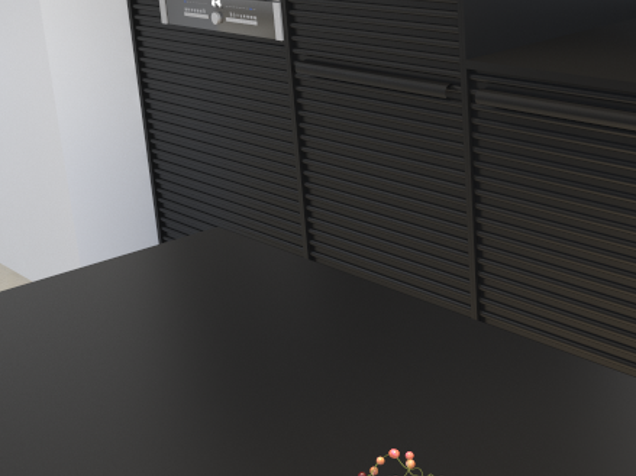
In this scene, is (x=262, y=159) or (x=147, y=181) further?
(x=147, y=181)

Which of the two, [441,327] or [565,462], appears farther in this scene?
[441,327]

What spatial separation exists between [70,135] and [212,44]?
554 mm

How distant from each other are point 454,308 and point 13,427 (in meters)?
1.83

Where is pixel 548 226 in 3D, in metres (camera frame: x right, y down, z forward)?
(0.46, -0.02, 2.59)

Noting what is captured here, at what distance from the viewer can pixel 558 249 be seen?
2.60 m

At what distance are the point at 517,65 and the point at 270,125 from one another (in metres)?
0.93

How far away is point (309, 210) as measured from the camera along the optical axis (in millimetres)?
3263

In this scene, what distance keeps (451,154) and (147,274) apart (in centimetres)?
134

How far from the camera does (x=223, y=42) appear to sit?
11.1 ft

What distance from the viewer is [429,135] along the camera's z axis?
2825 millimetres

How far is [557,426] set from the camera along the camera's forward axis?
110cm

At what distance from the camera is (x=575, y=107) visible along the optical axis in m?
2.44

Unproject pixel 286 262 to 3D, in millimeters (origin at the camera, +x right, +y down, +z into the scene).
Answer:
(-39, 30, 1552)

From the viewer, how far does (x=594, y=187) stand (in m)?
2.47

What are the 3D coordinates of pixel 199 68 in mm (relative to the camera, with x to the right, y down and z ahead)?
(-326, -463, 3519)

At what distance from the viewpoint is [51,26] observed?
3.61 meters

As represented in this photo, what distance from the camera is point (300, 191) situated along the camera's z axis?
128 inches

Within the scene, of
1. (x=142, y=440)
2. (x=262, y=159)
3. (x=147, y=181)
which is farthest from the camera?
(x=147, y=181)

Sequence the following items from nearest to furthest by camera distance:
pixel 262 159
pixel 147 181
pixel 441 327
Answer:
pixel 441 327 < pixel 262 159 < pixel 147 181

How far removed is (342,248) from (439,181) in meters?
0.45

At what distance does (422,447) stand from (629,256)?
1465 mm

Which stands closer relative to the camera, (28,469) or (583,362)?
(28,469)
